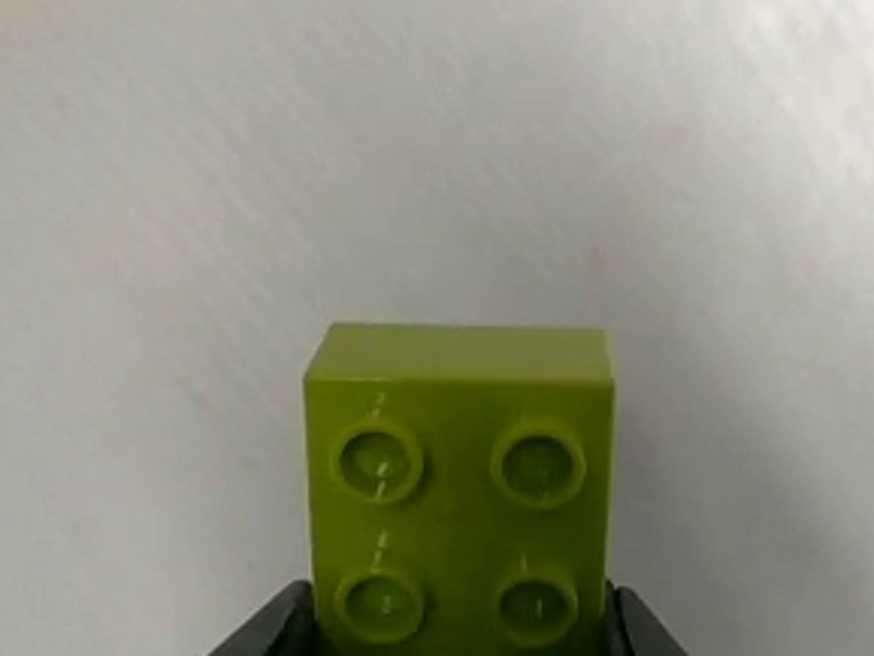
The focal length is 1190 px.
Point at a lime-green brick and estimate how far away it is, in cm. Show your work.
Pixel: (458, 439)
Endpoints: (320, 599), (604, 605)
Size in pixels = sqrt((604 - 320)^2 + (605 - 599)^2) = 284 px
Physical size ≈ 3.1 cm
Depth = focal length * physical size / size in pixels = 1190 * 3.1 / 284 = 13.0 cm
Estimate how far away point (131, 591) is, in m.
0.23
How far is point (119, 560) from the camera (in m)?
0.23
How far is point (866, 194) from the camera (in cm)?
19.4
